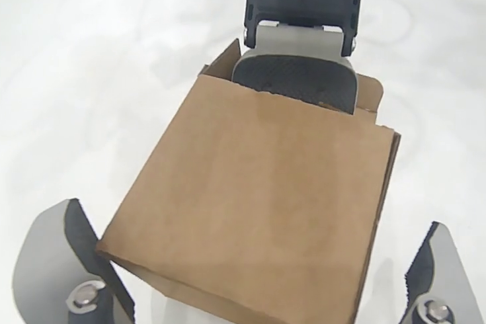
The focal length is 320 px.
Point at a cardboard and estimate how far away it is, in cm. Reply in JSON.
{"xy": [249, 215], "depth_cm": 9.7}
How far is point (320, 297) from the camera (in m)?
0.090
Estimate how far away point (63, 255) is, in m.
0.081
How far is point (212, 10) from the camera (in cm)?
26.6
